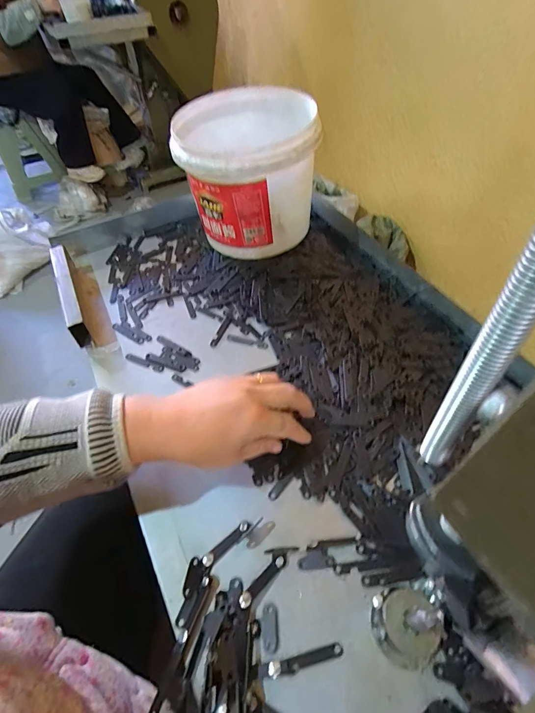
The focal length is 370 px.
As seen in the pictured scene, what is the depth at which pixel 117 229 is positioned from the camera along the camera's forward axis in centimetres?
58.6

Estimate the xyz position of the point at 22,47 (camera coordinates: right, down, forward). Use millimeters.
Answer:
(-1020, -1285, 1554)

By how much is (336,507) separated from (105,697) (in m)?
0.26

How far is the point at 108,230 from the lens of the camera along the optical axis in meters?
0.59

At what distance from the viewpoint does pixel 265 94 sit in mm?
520

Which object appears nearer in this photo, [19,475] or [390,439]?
[19,475]

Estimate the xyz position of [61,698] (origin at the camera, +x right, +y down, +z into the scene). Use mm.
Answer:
(-132, 219, 240)

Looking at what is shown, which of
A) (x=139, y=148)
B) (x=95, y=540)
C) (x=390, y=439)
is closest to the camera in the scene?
(x=390, y=439)

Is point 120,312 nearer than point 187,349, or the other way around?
point 187,349

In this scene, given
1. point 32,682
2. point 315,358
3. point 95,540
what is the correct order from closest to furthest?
point 32,682 → point 315,358 → point 95,540

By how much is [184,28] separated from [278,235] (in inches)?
78.34

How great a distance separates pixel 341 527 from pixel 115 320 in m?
0.36

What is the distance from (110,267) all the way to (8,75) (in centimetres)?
190.6

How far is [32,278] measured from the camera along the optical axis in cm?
170.7

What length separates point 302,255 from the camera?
53.4cm

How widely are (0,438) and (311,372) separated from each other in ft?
0.93

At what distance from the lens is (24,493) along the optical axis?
10.52 inches

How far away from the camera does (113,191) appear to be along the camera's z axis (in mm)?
2141

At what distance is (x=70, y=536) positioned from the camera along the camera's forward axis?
1.532 feet

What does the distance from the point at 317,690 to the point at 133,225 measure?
60.1 centimetres

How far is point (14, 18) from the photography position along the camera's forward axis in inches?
54.07

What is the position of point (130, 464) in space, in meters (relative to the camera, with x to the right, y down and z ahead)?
(-0.108, 0.085, 0.296)

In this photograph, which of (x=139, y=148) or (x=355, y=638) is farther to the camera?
(x=139, y=148)
